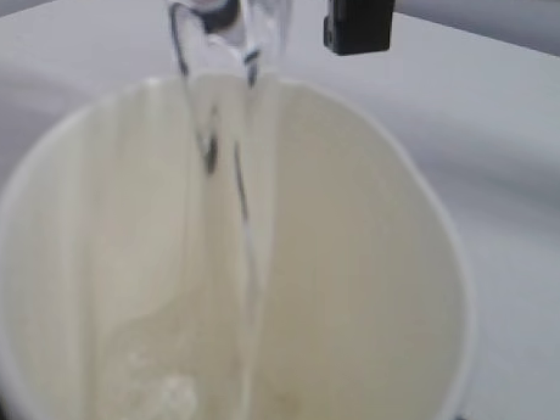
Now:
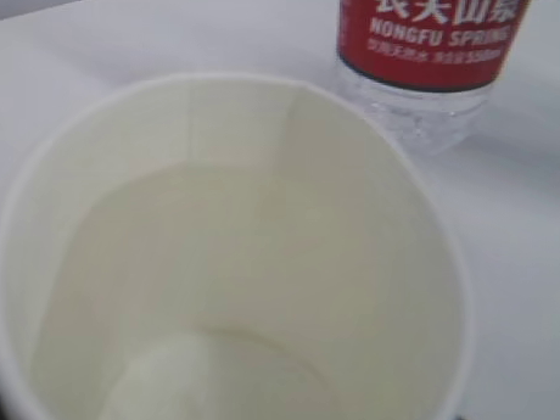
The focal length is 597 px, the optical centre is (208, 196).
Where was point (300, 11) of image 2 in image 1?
[127, 46]
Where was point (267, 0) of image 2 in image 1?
[93, 37]
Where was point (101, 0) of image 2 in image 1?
out of view
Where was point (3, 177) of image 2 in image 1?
out of view
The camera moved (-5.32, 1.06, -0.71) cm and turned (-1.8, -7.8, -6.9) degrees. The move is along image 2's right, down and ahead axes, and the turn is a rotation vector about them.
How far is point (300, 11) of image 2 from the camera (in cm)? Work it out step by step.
Match in image 1: (127, 46)
Lens distortion: small
Without the rotation = (127, 46) rotated by (1.8, 7.8, 6.9) degrees = (228, 23)
Disparity in x = 228 - 300 = -72 px
Pixels from centre = 228 - 208 = 20 px
Depth = (focal length · move right - pixels from centre · move ahead) / disparity = (597 · (-5.32) - 20 · (-0.71)) / (-72) = (-3176.04 - (-14.2)) / (-72) = -3161.84 / (-72) = 43.9 cm
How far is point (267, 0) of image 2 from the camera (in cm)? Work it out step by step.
Match in image 1: (93, 37)
Lens distortion: small
Without the rotation = (93, 37) rotated by (1.8, 7.8, 6.9) degrees = (196, 11)
Disparity in x = 196 - 267 = -71 px
Pixels from centre = 196 - 208 = -12 px
Depth = (focal length · move right - pixels from centre · move ahead) / disparity = (597 · (-5.32) - (-12) · (-0.71)) / (-71) = (-3176.04 - 8.52) / (-71) = -3184.56 / (-71) = 44.9 cm
